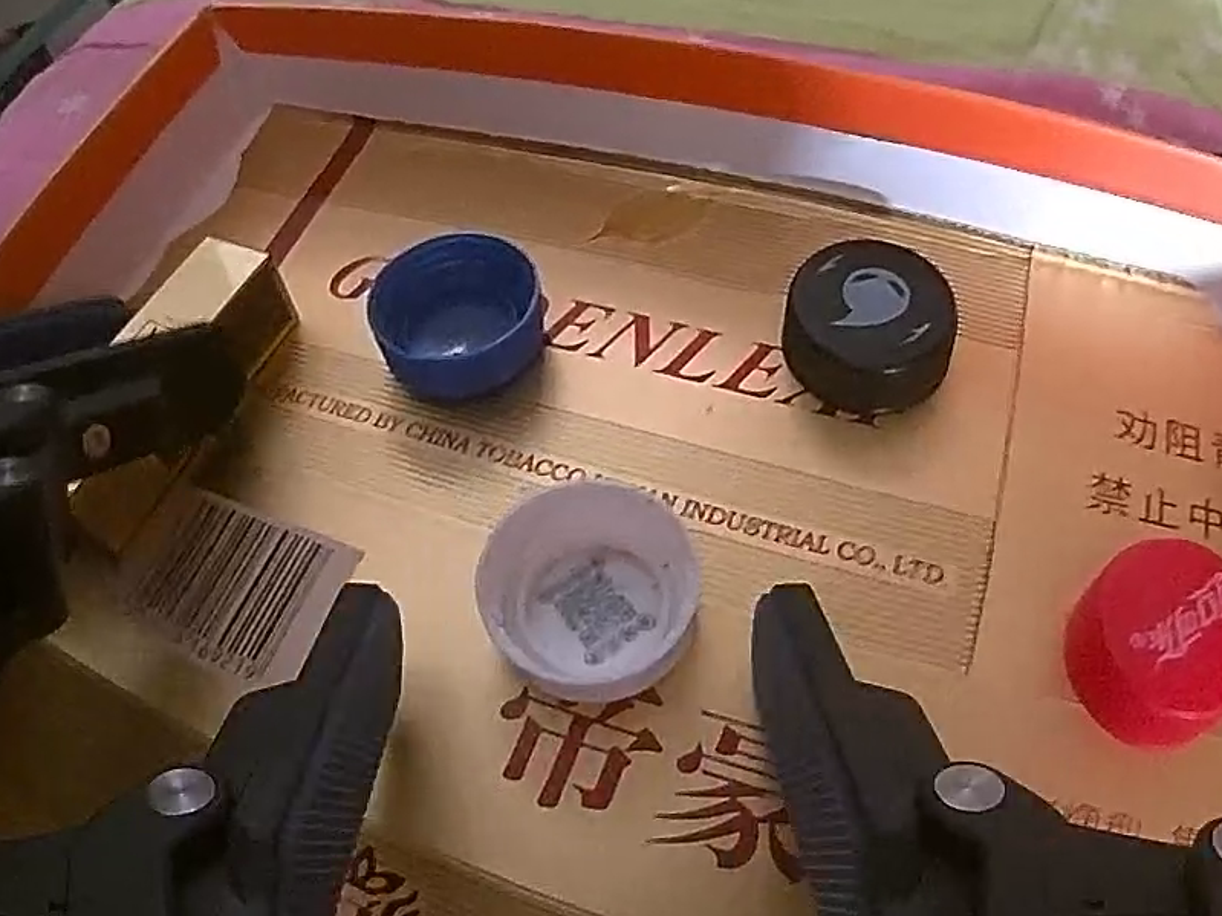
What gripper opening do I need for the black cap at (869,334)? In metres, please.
0.028 m
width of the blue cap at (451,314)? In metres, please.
0.029 m
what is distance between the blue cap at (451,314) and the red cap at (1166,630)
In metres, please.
0.125 m
